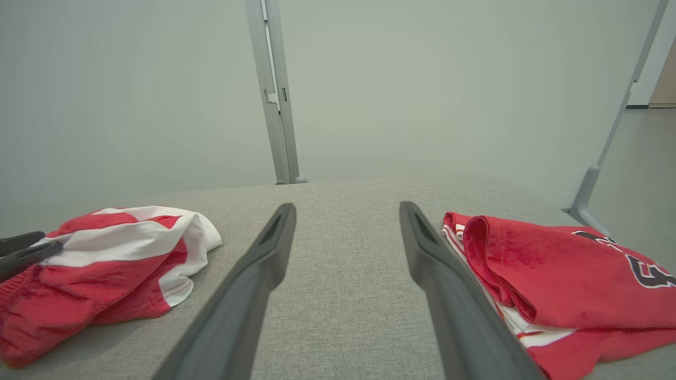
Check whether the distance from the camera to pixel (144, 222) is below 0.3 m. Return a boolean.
True
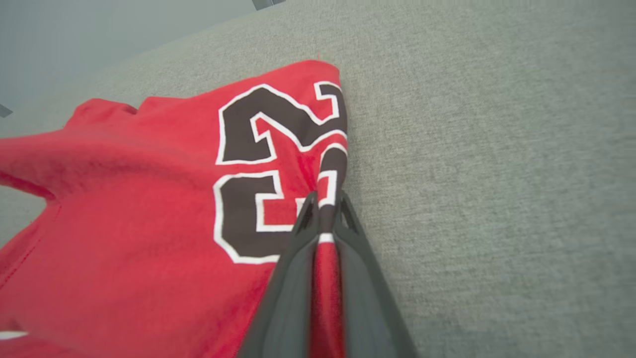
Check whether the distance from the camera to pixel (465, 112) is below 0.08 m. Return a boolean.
False
